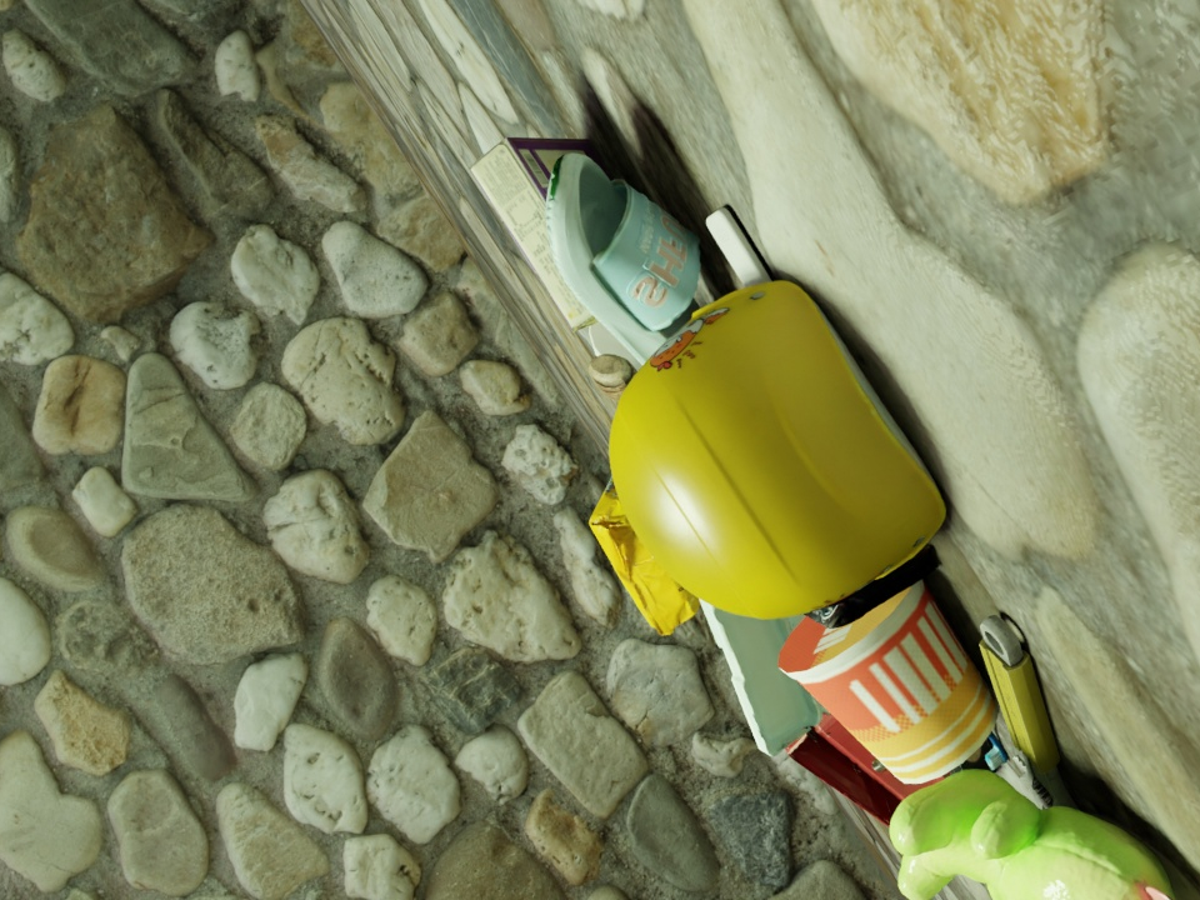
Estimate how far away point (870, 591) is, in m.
0.804
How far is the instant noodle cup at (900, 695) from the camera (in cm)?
83.8
